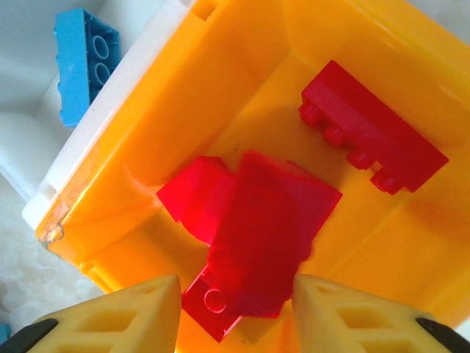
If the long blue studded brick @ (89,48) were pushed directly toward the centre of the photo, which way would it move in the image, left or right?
right

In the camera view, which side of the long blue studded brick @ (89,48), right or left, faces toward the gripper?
right

